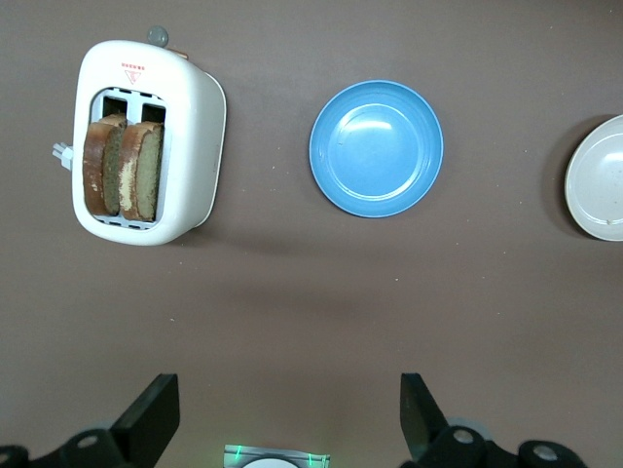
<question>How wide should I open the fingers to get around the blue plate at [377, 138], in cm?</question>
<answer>~19.7 cm.</answer>
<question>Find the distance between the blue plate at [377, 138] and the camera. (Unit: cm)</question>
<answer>~56.8 cm.</answer>
